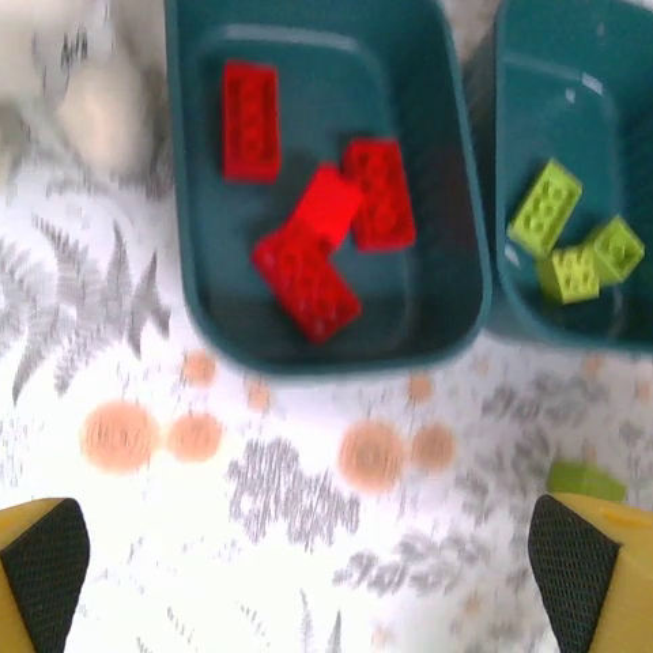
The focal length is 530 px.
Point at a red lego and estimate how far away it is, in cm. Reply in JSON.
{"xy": [252, 101], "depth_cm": 31.4}
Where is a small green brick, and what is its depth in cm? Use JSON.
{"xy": [539, 223], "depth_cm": 36.8}
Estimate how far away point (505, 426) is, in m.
0.35
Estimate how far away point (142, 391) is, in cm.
29.3
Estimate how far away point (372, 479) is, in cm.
31.9
